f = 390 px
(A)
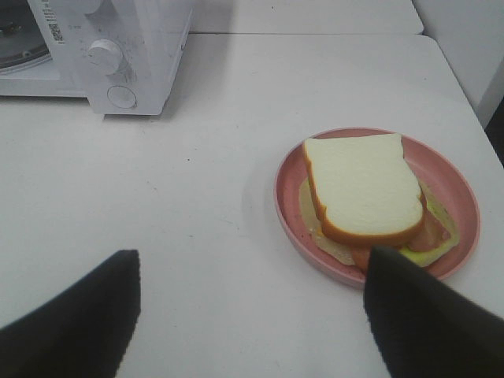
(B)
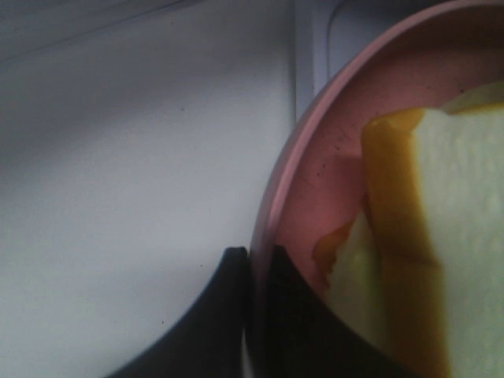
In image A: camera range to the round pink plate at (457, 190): 427 mm
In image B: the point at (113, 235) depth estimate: 235 mm
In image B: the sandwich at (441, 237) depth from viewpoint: 121 mm
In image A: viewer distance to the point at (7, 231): 428 mm
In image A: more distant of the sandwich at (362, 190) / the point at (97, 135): The point at (97, 135)
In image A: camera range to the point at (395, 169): 401 mm
